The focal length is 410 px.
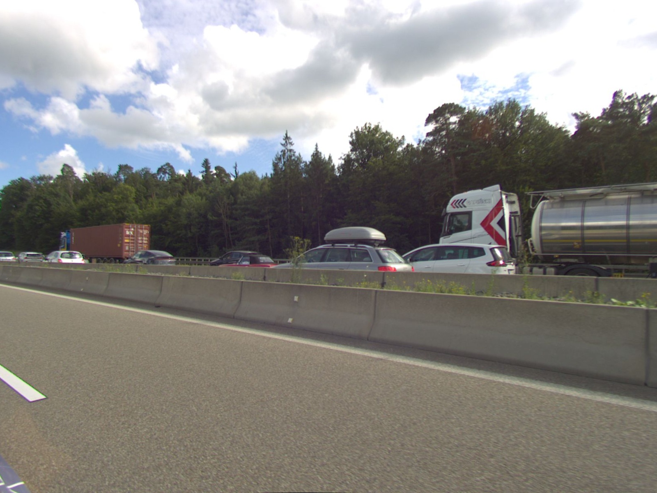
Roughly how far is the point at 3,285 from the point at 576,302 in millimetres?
24012

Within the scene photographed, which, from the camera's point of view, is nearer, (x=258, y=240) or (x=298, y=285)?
(x=298, y=285)

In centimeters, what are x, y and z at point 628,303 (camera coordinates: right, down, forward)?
(358, 66, 510)

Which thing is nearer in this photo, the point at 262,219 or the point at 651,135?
the point at 651,135

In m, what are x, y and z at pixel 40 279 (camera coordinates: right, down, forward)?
(-13.03, 1.44, 17.86)

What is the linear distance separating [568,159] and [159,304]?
179ft

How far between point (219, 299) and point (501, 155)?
44.5 metres

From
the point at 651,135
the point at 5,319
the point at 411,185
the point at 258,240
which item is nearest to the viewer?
the point at 5,319

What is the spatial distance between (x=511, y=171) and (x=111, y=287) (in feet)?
151

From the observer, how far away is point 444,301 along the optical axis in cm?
613

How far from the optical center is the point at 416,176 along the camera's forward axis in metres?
57.2

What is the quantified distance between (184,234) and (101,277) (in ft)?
213

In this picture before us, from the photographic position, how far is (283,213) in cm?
6647

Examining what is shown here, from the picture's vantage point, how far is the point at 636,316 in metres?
4.73

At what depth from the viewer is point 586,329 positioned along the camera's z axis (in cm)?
498

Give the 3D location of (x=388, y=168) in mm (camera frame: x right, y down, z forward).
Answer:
(7870, -10044, 54391)

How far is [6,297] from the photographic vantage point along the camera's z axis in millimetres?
13601

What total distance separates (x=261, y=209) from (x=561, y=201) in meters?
57.7

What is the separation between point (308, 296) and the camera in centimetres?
773

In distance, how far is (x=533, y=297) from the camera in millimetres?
5951

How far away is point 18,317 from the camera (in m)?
9.17

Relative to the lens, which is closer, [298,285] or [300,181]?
[298,285]

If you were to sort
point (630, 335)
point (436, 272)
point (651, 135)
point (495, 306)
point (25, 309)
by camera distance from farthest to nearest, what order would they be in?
point (651, 135)
point (25, 309)
point (436, 272)
point (495, 306)
point (630, 335)
